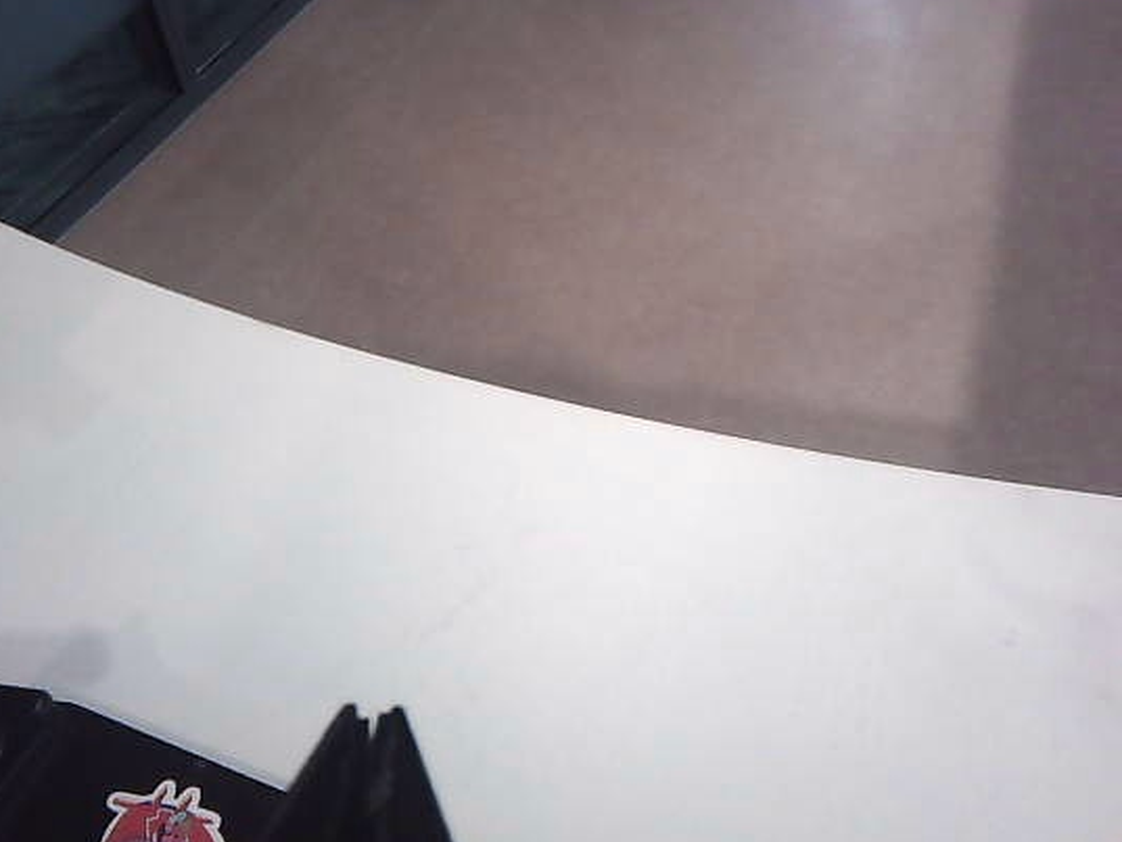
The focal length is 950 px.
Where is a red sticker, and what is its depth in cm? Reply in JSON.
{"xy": [166, 834], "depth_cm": 31.8}
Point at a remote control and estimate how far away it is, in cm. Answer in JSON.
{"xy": [15, 799], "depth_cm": 32.4}
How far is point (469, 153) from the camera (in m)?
1.836
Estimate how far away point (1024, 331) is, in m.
1.436
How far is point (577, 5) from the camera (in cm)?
216.9
